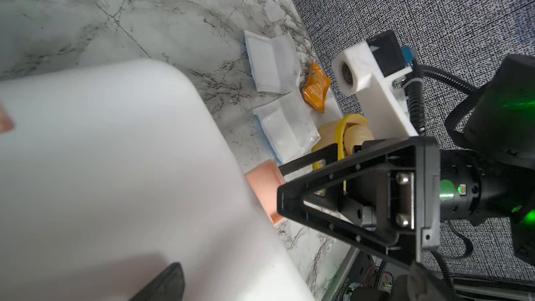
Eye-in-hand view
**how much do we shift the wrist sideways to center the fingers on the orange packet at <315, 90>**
It comes to 0.050 metres to the right.

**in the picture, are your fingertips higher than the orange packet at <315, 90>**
No.

